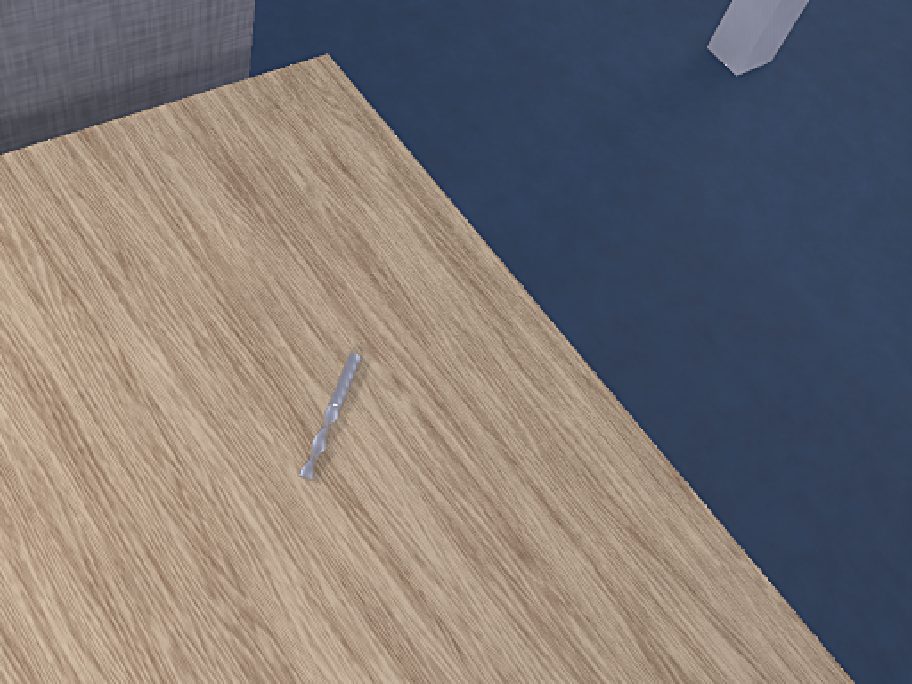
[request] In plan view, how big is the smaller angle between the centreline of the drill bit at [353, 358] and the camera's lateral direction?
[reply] 75 deg
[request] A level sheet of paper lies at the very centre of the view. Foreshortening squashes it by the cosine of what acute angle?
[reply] 36 deg
